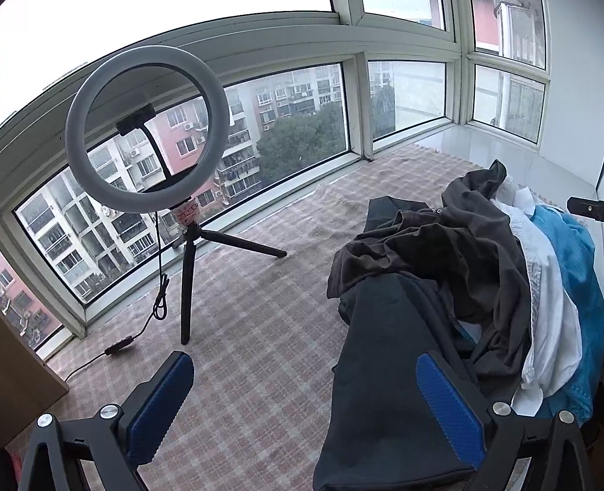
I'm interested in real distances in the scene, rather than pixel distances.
Between the spot at 525,323 and the spot at 176,126, the distance is 0.622 m.
Between the spot at 246,440 and the spot at 333,306, the distance is 0.238 m.
Between the spot at 73,269 and the spot at 309,359, the distance is 0.528 m.
The camera sees the spot at 237,453 at a depth of 0.254 m.
The spot at 176,126 lies at roughly 0.452 m from the camera.
From the viewpoint of this photo, the spot at 525,323 is 0.202 m away.
